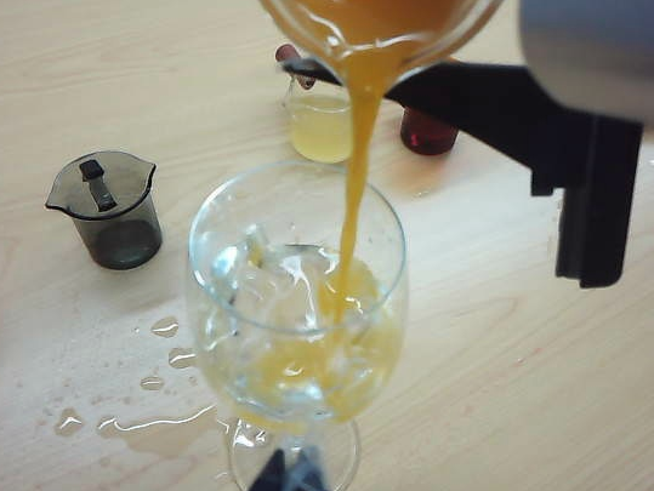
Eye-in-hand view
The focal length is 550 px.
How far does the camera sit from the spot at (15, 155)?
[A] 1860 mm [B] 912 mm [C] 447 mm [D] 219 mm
C
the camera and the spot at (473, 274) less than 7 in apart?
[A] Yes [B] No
B
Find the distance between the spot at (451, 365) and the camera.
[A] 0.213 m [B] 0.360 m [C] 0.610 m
B
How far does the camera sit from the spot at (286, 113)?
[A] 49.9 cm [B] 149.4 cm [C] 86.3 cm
A
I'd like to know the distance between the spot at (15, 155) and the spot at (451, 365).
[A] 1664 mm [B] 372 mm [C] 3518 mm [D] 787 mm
B
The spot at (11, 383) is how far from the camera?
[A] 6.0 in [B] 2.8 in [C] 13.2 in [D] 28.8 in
C
